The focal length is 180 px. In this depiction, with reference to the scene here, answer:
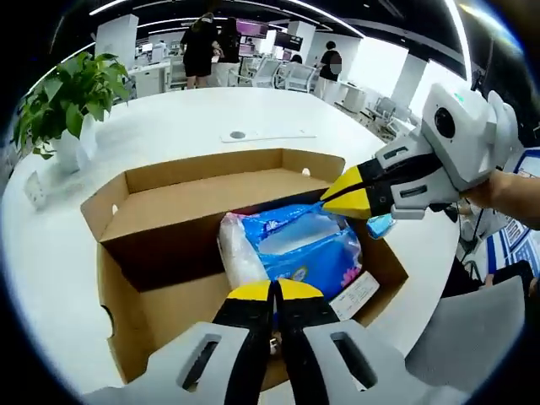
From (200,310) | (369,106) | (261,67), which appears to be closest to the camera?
(200,310)

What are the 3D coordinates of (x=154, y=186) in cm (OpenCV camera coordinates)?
(-20.1, -2.5, 24.4)

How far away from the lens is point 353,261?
160mm

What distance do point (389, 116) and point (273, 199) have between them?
4.455 metres

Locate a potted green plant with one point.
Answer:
(68,105)

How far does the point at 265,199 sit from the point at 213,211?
55mm

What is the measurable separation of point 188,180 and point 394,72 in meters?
5.603

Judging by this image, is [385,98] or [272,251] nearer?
[272,251]

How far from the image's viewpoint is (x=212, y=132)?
427 mm

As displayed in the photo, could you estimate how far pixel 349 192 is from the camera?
0.148 metres

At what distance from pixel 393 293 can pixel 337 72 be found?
3.740 metres

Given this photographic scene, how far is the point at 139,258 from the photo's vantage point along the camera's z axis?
0.137m

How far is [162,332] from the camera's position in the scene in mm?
130

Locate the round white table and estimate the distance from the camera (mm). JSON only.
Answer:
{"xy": [202, 110], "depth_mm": 525}

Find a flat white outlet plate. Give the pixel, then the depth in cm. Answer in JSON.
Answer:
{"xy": [267, 134], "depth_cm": 47.1}

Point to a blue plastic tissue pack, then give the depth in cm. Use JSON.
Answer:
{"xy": [307, 249], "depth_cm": 14.6}

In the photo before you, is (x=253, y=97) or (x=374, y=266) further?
(x=253, y=97)

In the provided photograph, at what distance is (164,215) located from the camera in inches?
5.97

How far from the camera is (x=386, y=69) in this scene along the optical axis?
10.559 ft

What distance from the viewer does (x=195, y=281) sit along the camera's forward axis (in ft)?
0.613

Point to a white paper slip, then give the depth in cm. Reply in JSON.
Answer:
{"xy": [354, 294], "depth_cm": 15.6}

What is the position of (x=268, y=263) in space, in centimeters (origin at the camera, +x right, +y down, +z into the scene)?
(-0.6, 4.6, 12.5)
